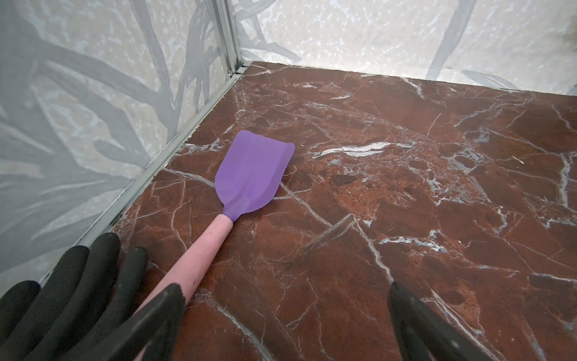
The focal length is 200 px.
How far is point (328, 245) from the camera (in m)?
0.18
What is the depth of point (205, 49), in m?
0.37
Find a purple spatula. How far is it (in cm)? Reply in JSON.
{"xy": [249, 174], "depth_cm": 20.9}
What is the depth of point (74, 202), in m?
0.23
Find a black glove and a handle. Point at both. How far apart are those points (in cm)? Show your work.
Black glove: at (57, 324), depth: about 12.9 cm
Handle: at (187, 272), depth: about 14.8 cm
Difference in the image plane: about 7.7 cm
Depth difference = 14.8 - 12.9 = 1.9 cm
Total distance = sqrt(difference in the image plane^2 + depth difference^2) = sqrt(7.7^2 + 1.9^2) = 7.9 cm
